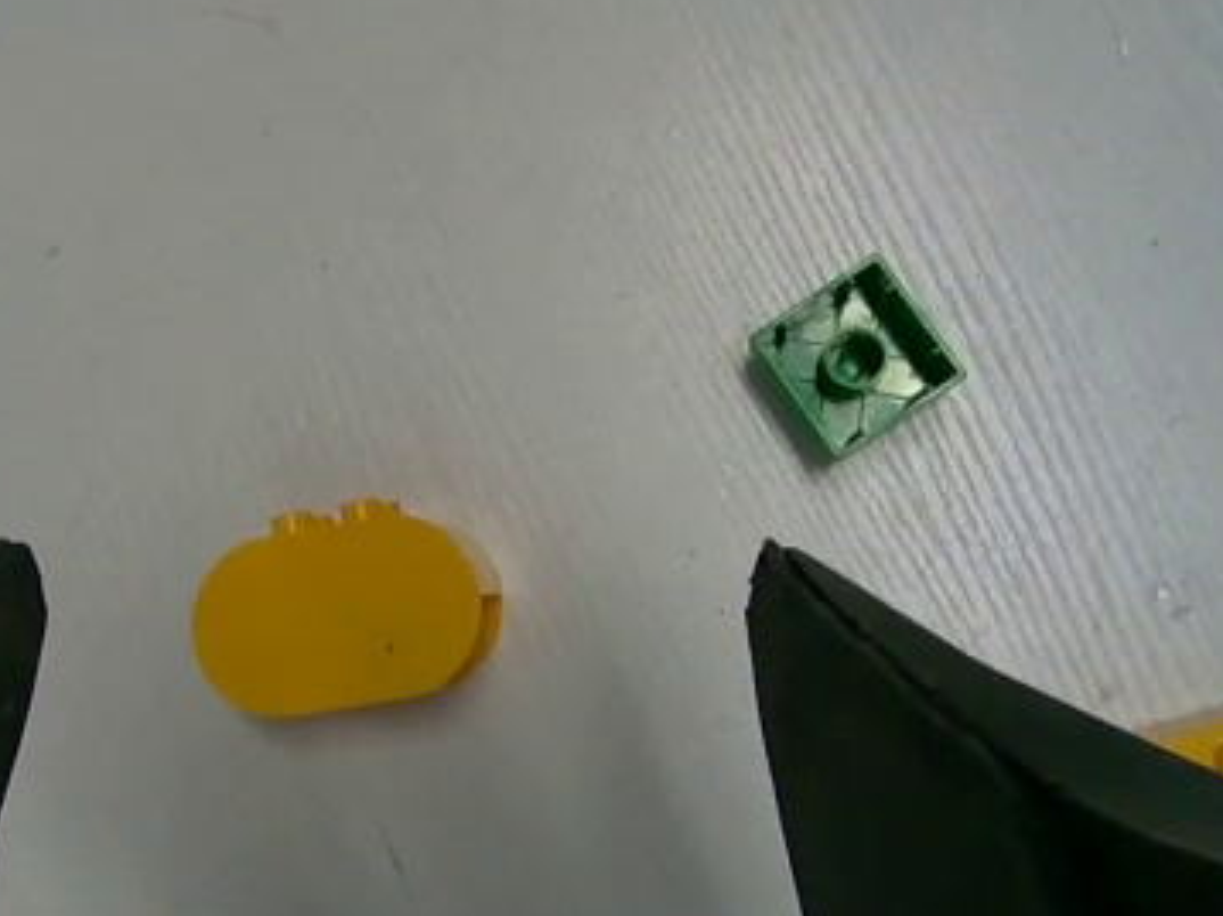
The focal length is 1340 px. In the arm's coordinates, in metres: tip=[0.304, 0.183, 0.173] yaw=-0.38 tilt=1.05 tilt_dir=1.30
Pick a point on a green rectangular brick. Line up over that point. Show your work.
Green rectangular brick: at (862, 360)
Spot straight below the gripper: (545, 610)
Gap right in the image ≈ 0.069 m
Gap up in the image ≈ 0.053 m
Image right, in the arm's axes = (cos(yaw), sin(yaw)) = (cos(-0.38), sin(-0.38)) = (0.929, -0.371)
Image up, in the arm's axes = (-sin(yaw), cos(yaw)) = (0.371, 0.929)
Move = gap right · image right + gap up · image up = 0.069 · (0.929, -0.371) + 0.053 · (0.371, 0.929) = (0.084, 0.024) m
Target = tip + move = (0.304, 0.183) + (0.084, 0.024) = (0.388, 0.207) m
Distance to move = √(0.084² + 0.024²) = 0.087 m
Lined up before the move (within 0.02 m)? 0.087 ≥ 0.02, so no
